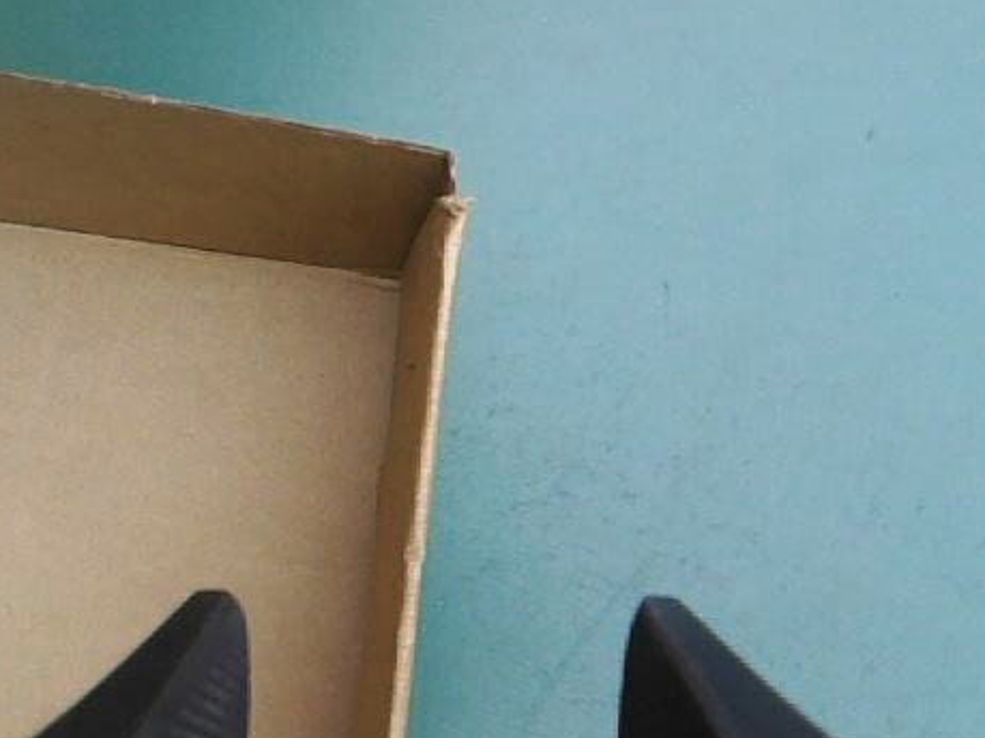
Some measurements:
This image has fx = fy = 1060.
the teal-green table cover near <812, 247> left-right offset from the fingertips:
12 centimetres right.
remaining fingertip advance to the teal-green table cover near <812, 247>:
23 centimetres.
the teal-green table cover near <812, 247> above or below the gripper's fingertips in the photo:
Above.
